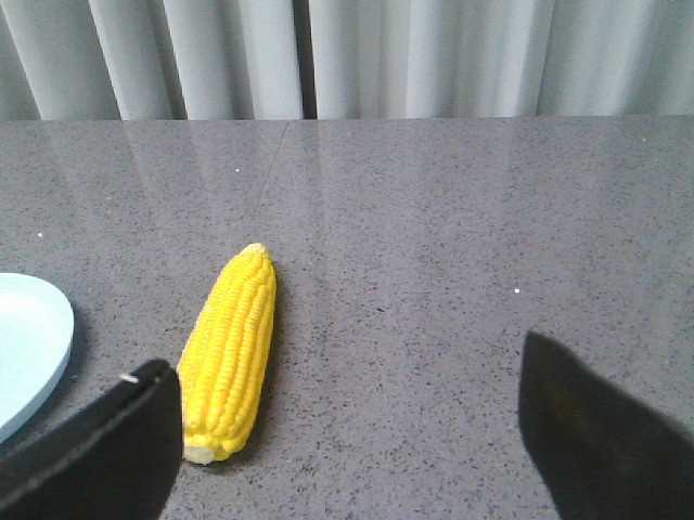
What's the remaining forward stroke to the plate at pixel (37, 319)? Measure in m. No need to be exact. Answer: 0.24 metres in the pointing direction.
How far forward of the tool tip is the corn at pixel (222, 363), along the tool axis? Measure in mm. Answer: Around 161 millimetres to go.
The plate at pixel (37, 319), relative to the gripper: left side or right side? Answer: Confirmed: left.
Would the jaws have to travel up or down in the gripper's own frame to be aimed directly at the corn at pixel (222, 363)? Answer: Shift down.
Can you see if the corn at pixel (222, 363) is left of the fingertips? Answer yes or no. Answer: yes
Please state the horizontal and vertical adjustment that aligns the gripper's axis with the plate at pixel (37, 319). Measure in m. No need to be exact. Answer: It's 0.22 metres left and 0.11 metres down.
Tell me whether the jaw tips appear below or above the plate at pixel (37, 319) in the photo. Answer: In the photo, the jaw tips are below the plate at pixel (37, 319).
